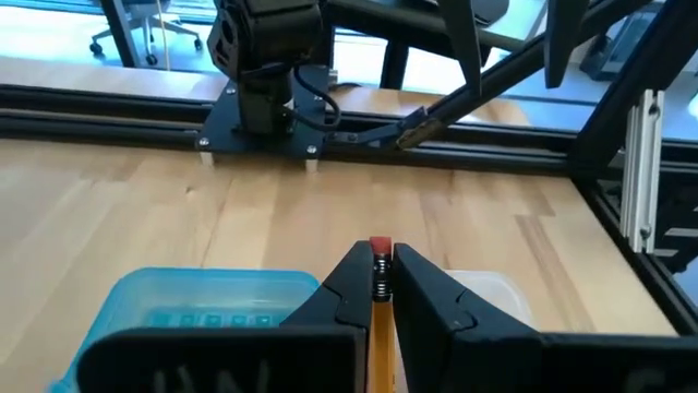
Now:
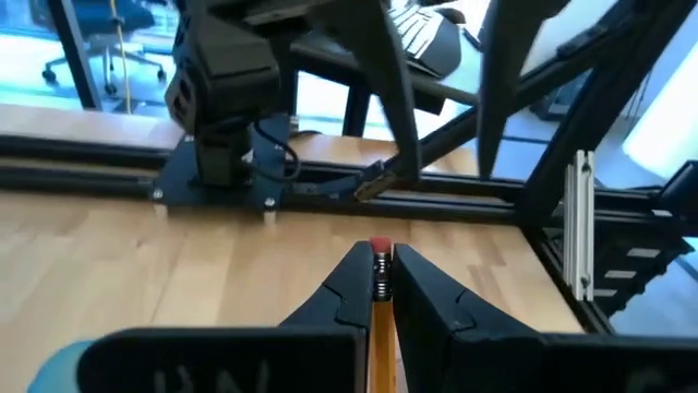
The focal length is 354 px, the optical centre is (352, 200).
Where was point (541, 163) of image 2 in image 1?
[599, 108]
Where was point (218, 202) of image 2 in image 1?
[261, 150]
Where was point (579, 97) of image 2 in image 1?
[650, 31]
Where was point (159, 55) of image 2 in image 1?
[196, 24]
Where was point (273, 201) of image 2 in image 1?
[314, 149]
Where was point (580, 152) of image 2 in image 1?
[649, 91]
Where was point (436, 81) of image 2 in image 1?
[483, 28]
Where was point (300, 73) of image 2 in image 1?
[337, 29]
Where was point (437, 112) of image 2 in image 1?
[484, 60]
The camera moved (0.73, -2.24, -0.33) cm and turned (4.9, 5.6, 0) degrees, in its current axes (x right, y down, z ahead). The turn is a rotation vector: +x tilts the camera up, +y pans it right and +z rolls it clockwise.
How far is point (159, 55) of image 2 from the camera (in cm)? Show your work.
Match in image 1: (196, 24)
Lens distortion: small
Without the rotation = (196, 24) rotated by (-4.9, -5.6, 0) degrees = (160, 53)
Disparity in y = 53 - 55 = -2 px, too small to triangulate
Estimated depth ~ 261.4 cm
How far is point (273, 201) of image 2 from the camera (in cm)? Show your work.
Match in image 1: (314, 149)
Lens distortion: small
Without the rotation = (314, 149) rotated by (-4.9, -5.6, 0) degrees = (279, 179)
Disparity in y = 179 - 201 = -22 px
Pixels from centre = 179 - 200 = -21 px
Depth = (focal length * move down - pixels from centre * move ahead) / disparity = (354 * (-2.24) - (-21) * (-0.33)) / (-22) = (-792.96 - 6.93) / (-22) = -799.89 / (-22) = 36.4 cm
